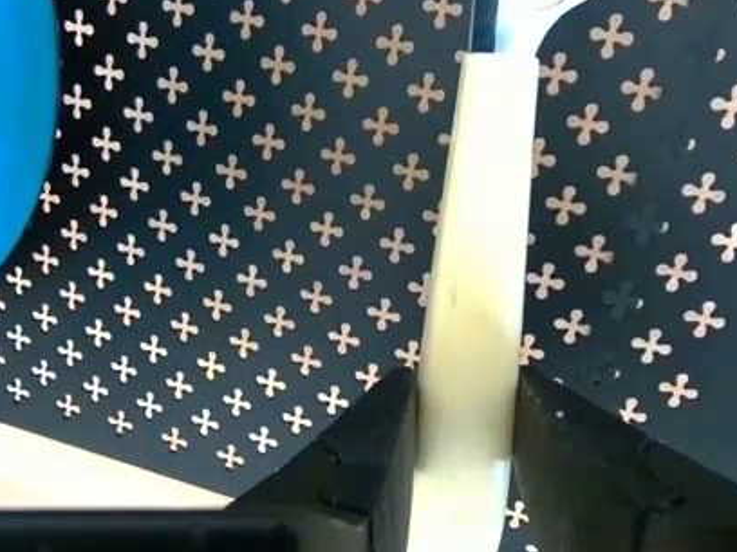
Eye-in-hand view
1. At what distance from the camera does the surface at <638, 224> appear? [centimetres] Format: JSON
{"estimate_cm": 11.3}
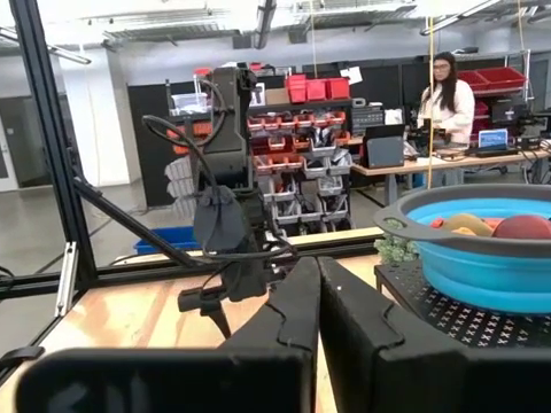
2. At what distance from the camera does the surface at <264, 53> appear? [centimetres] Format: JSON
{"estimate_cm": 511.3}
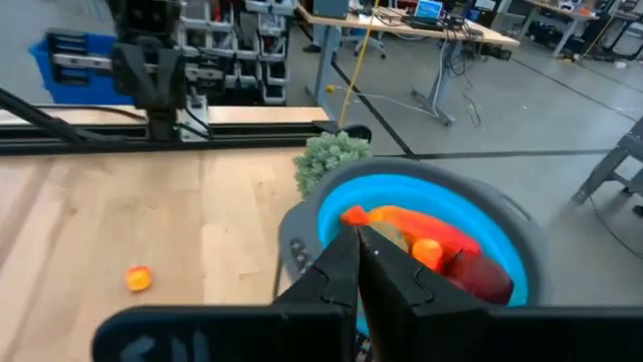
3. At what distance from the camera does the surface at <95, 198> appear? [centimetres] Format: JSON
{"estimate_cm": 52.0}
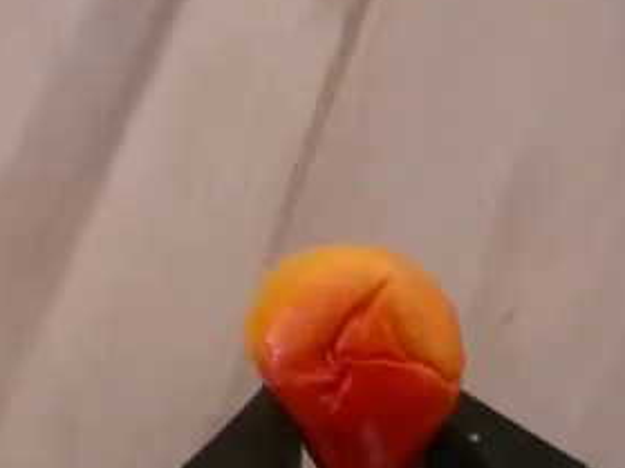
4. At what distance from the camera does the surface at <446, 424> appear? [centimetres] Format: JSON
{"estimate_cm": 8.8}
